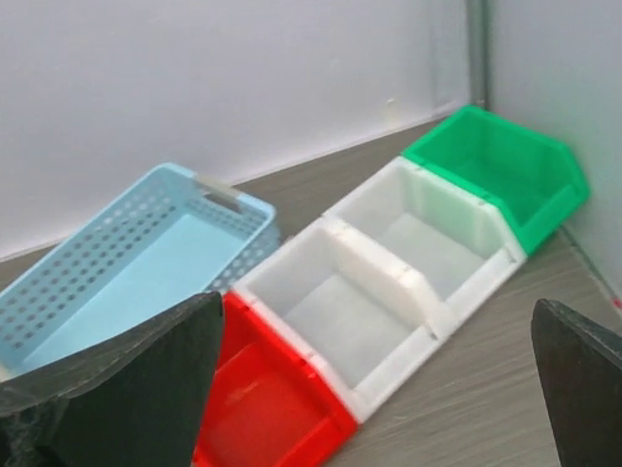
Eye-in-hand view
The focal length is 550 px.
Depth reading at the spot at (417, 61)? 74.5 centimeters
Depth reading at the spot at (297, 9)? 67.3 centimeters
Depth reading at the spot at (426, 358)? 49.6 centimeters
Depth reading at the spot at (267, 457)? 50.3 centimeters
